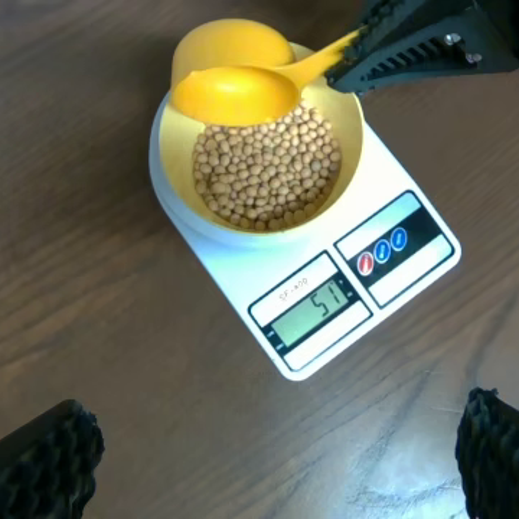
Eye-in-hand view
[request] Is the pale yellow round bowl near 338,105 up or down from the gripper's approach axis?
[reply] Move the gripper up.
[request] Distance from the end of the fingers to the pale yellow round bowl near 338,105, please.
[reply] Roughly 23.7 centimeters.
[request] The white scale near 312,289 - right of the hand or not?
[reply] Yep.
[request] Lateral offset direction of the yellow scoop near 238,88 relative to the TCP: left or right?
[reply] Hmm, left.
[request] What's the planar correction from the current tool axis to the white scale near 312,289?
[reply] To line the gripper up with the white scale near 312,289 in its own frame, it should move 2.3 centimeters to the right and 8.5 centimeters down.
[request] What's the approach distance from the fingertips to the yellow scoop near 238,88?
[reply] Approx. 17.0 centimeters.
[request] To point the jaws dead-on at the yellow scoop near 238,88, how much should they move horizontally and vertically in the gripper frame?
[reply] Shift 1.9 centimeters to the left and 4.7 centimeters up.
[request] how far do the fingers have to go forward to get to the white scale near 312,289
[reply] About 20.5 centimeters, forward only.
